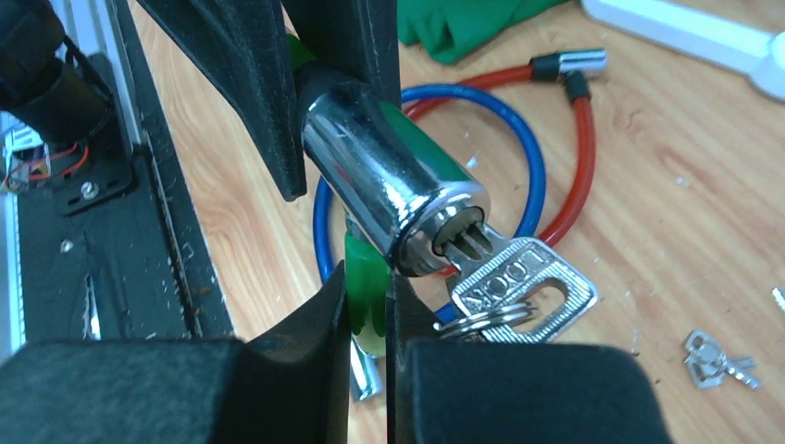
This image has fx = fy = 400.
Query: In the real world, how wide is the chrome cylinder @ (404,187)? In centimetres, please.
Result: Around 2.1 centimetres, I'd say.
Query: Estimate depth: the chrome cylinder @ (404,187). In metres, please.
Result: 0.068 metres from the camera.
